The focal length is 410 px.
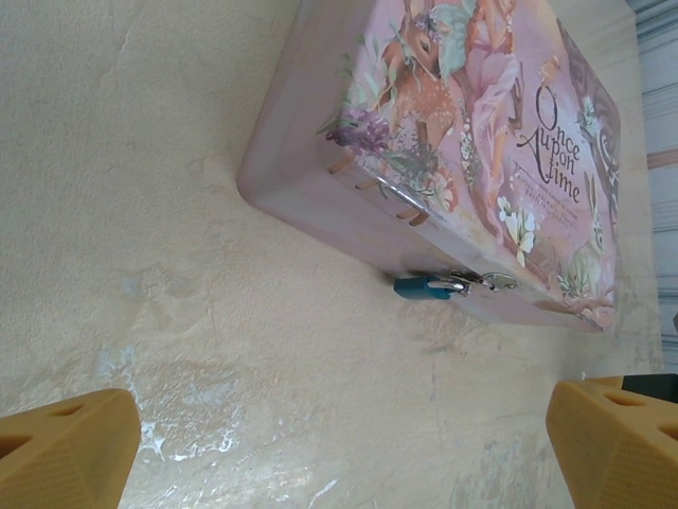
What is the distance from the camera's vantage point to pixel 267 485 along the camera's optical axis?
20.3 cm

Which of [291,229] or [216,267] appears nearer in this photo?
[216,267]

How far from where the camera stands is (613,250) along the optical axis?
11.11 inches

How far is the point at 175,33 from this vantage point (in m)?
0.194

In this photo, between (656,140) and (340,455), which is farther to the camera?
(656,140)

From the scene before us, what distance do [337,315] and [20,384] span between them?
0.483ft

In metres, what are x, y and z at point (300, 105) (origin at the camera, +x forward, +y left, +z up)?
(0.170, 0.014, 0.060)

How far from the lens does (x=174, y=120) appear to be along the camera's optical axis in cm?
19.0

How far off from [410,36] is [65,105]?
142mm

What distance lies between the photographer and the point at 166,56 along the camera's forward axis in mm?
191

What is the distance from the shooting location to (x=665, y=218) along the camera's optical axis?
66.5 centimetres

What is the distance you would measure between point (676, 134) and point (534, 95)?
0.625 meters

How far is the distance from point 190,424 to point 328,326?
0.087 m

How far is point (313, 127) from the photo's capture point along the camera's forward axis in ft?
0.496

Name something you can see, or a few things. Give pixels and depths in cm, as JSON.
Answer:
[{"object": "blue padlock", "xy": [422, 286], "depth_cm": 23.5}, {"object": "pink tin", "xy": [482, 159], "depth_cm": 19.3}]

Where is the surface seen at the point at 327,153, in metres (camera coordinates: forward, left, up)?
(0.143, 0.002, 0.034)

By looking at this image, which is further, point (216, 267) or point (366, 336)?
point (366, 336)

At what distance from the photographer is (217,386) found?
0.631 feet
